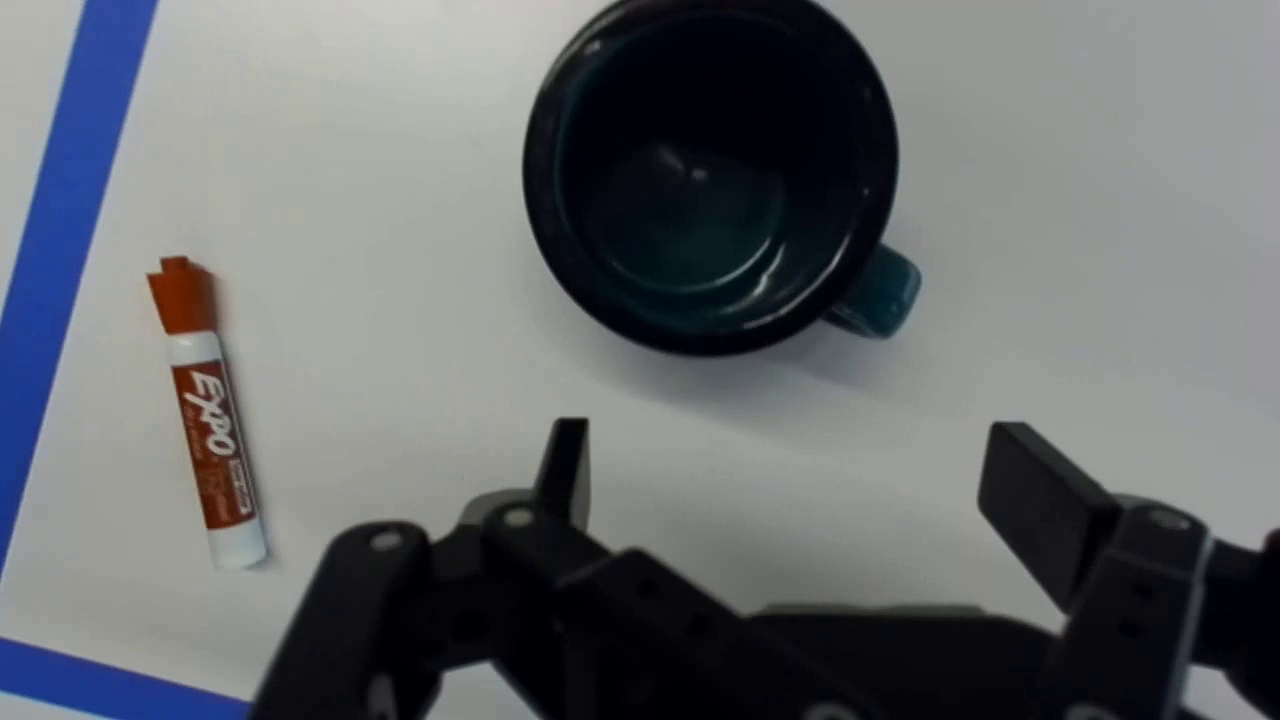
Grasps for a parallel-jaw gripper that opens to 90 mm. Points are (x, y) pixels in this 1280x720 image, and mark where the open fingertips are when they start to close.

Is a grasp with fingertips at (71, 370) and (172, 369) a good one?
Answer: No

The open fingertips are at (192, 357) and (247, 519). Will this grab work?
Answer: No

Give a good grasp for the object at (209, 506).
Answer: [[169, 437], [267, 436]]

